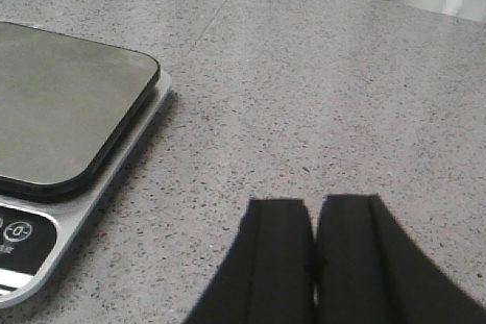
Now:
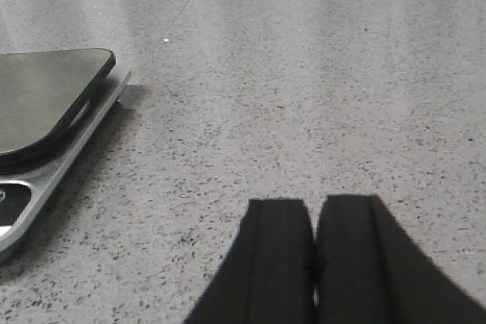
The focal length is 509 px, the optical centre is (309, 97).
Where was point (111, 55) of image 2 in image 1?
[157, 68]
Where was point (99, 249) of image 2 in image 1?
[108, 309]
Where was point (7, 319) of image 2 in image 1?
out of view
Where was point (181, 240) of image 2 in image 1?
hidden
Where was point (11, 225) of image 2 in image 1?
[33, 275]
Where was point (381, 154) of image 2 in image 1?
hidden
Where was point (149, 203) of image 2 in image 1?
[163, 262]
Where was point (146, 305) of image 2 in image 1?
out of view
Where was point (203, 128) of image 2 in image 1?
[228, 175]
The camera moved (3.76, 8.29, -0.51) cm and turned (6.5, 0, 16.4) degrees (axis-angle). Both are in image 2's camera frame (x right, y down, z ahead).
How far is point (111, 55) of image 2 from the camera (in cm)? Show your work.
Match in image 1: (157, 68)
Lens distortion: small
With the camera's turn undone = (157, 68) rotated by (-6.5, 0, -16.4) degrees = (162, 169)
Disparity in y = 169 - 55 = 114 px
Pixels from centre = 169 - 97 = 72 px
Depth = (focal length * move down - pixels from centre * move ahead) / disparity = (509 * 8.29 - 72 * (-0.51)) / 114 = (4219.61 - (-36.72)) / 114 = 4256.33 / 114 = 37.3 cm
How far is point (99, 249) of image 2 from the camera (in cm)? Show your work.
Match in image 1: (108, 309)
Lens distortion: small
With the camera's turn undone = (108, 309) rotated by (-6.5, 0, -16.4) degrees = (176, 432)
Disparity in y = 432 - 249 = 183 px
Pixels from centre = 432 - 97 = 335 px
Depth = (focal length * move down - pixels from centre * move ahead) / disparity = (509 * 8.29 - 335 * (-0.51)) / 183 = (4219.61 - (-170.85)) / 183 = 4390.46 / 183 = 24.0 cm
